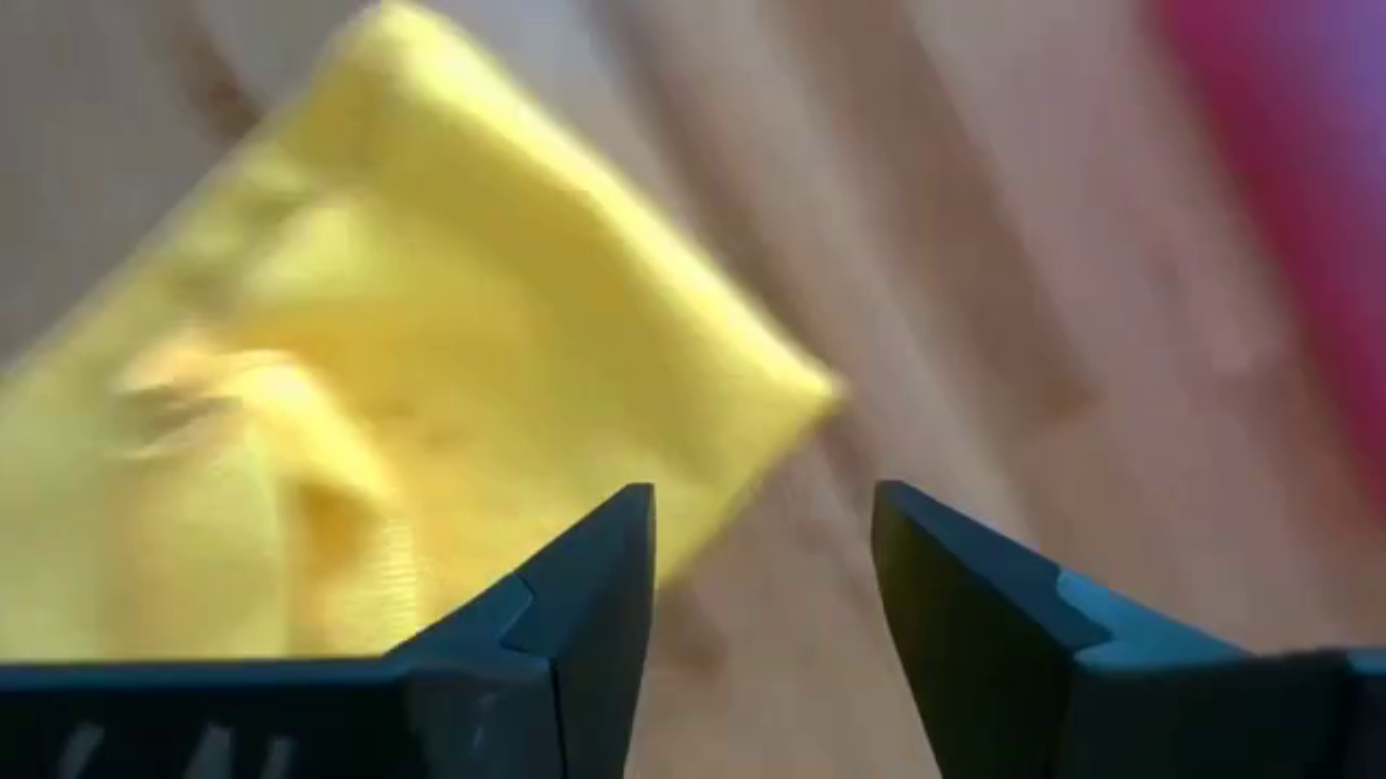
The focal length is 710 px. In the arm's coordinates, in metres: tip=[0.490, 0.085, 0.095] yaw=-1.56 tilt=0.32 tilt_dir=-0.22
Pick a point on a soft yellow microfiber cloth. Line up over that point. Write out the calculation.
Soft yellow microfiber cloth: at (416, 342)
Going straight down, the gripper lands at: (714, 446)
Error right in the picture ≈ -0.078 m
Error up in the picture ≈ 0.028 m
Picture right, in the arm's axes = (cos(yaw), sin(yaw)) = (cos(-1.56), sin(-1.56)) = (0.011, -1.000)
Picture up, in the arm's axes = (-sin(yaw), cos(yaw)) = (1.000, 0.011)
Move = error right · picture right + error up · picture up = -0.078 · (0.011, -1.000) + 0.028 · (1.000, 0.011) = (0.027, 0.078) m
Goal = tip + move = (0.490, 0.085) + (0.027, 0.078) = (0.517, 0.163) m
Distance to move = √(0.027² + 0.078²) = 0.083 m
Lined up before the move (within 0.02 m)? 0.083 ≥ 0.02, so no
